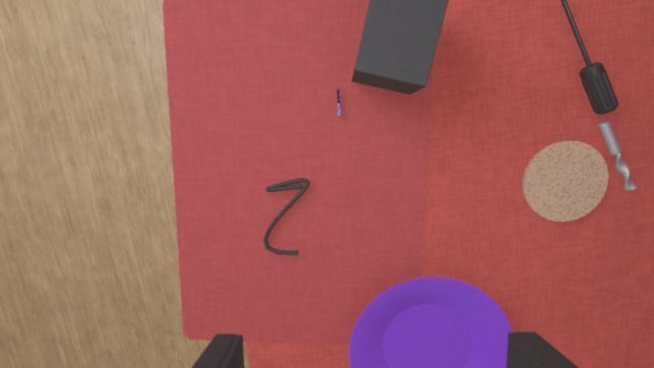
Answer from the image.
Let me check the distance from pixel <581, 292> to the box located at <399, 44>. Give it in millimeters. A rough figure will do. 354
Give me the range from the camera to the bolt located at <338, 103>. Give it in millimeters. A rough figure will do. 338
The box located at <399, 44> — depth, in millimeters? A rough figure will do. 273
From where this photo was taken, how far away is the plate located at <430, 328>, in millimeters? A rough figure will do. 377
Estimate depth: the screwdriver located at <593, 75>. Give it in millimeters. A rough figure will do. 314
